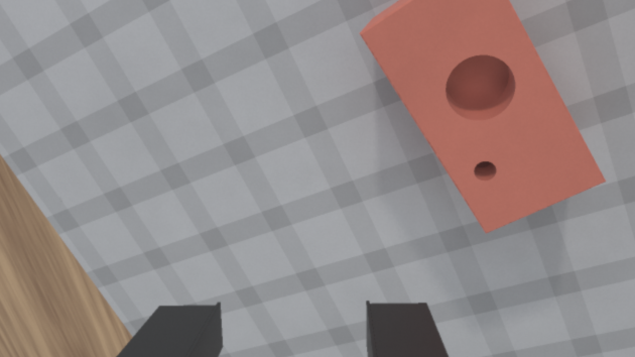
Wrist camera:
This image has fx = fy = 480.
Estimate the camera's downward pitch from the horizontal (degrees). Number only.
61

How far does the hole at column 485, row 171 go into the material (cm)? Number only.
0.9

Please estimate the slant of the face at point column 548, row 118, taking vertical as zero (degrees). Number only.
90

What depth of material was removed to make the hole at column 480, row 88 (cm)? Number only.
1.1

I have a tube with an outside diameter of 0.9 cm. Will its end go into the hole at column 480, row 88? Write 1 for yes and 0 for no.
1

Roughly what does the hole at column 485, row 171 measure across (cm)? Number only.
0.6

